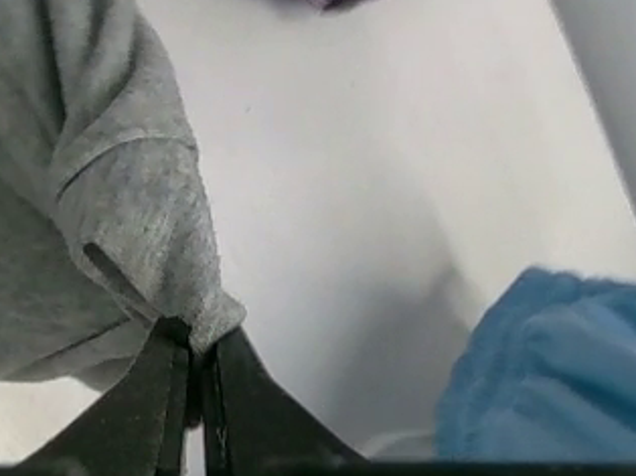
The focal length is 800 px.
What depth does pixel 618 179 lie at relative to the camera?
30.92 inches

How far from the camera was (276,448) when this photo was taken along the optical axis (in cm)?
8.3

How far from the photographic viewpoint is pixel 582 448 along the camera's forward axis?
36.3 cm

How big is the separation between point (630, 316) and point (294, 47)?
238 millimetres

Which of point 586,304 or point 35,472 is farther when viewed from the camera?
point 586,304

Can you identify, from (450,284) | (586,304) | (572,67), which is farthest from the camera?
(572,67)

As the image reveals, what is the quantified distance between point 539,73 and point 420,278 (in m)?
0.24

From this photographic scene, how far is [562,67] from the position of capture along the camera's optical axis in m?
0.71

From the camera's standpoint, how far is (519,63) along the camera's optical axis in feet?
2.16

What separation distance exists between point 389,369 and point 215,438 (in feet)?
1.43

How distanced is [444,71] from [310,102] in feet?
0.48

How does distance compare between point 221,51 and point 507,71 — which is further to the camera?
point 507,71

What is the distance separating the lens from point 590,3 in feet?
2.44

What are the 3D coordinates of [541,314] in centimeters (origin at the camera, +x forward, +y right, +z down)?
(44.7, 11.7, 4.1)

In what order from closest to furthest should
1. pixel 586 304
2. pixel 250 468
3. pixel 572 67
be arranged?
1. pixel 250 468
2. pixel 586 304
3. pixel 572 67

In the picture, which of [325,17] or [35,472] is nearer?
[35,472]

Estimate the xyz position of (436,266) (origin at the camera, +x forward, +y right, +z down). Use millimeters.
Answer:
(556, 77, 19)

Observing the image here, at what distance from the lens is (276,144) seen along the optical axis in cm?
44.8

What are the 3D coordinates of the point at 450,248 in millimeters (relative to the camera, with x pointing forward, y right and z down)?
(571, 89, 7)

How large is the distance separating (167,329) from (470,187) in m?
0.49

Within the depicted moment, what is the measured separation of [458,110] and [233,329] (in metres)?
0.48

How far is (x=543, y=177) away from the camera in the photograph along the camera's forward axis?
67.6cm

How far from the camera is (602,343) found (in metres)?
0.40
